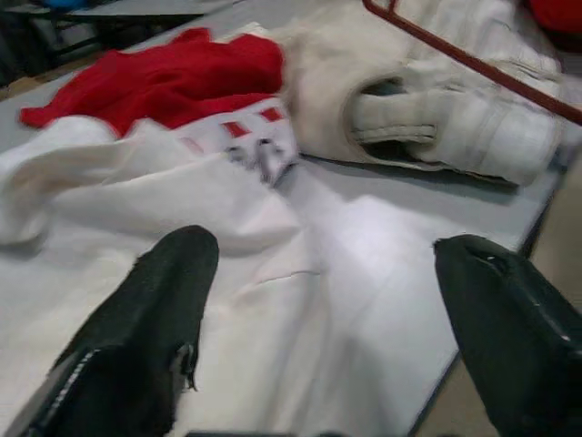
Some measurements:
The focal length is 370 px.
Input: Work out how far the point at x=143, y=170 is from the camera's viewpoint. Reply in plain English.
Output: The point at x=143, y=170 lies at roughly 165 millimetres from the camera.
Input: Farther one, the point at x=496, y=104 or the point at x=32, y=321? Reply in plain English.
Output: Seen from the camera, of the point at x=496, y=104 and the point at x=32, y=321 the further one is the point at x=496, y=104.
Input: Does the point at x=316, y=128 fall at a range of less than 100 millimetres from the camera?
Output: no
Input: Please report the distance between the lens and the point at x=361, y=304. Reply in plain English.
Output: From the look of it, the point at x=361, y=304 is 165 millimetres from the camera.
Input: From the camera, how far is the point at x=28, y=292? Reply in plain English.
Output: The depth at the point at x=28, y=292 is 144 millimetres.
